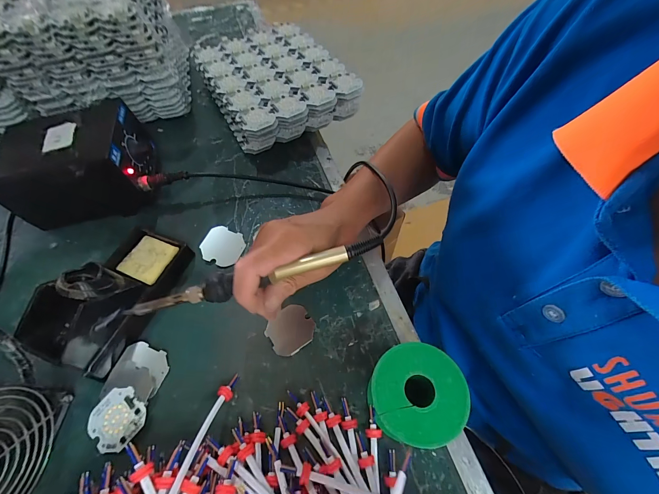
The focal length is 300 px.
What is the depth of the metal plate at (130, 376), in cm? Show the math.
Edges: (133, 343), (101, 400)
Actual size ≈ 6.2 cm
Size in the image = √((133 − 101)² + (400 − 343)²) = 65 px
Depth = focal length × actual size / size in the image = 300 × 6.2 / 65 = 28.6 cm
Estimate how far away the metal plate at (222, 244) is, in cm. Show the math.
Edges: (204, 238), (241, 255)
Actual size ≈ 4.9 cm
Size in the image = √((241 − 204)² + (255 − 238)²) = 41 px
Depth = focal length × actual size / size in the image = 300 × 4.9 / 41 = 35.9 cm
